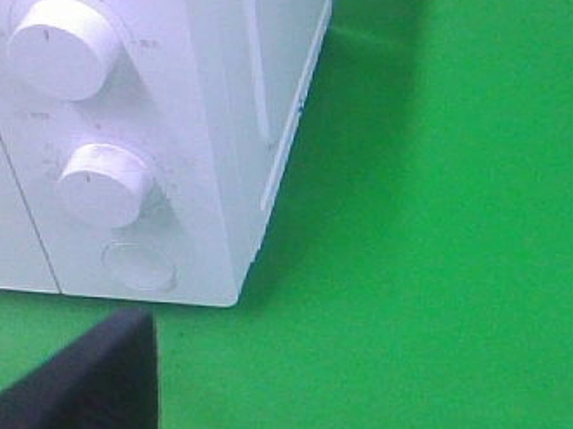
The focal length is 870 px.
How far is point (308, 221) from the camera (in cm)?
50.6
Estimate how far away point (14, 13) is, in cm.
32.5
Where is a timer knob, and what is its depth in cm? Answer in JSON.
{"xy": [63, 47], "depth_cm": 31.6}
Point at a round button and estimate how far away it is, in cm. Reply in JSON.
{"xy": [106, 183], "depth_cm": 36.1}
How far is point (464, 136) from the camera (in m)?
0.57
